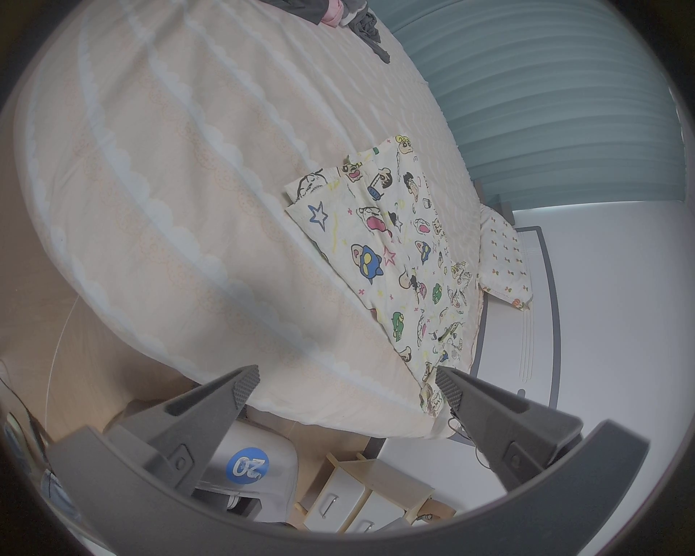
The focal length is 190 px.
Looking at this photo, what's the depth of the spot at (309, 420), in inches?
7.4

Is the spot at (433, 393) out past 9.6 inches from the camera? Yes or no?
Yes.

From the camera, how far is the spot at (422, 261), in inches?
13.8

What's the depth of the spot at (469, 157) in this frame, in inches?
45.4

